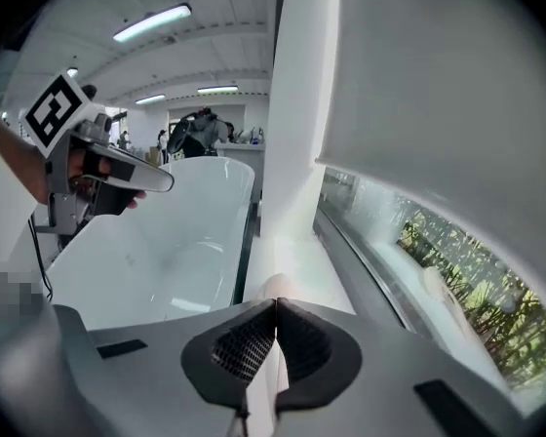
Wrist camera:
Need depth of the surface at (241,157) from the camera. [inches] 60.9 in
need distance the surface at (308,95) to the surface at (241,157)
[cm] 129.3 cm
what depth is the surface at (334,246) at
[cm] 50.2 cm
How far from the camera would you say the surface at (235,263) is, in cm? 31.3 cm
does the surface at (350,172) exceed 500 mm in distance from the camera no
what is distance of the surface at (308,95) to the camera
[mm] 372 mm
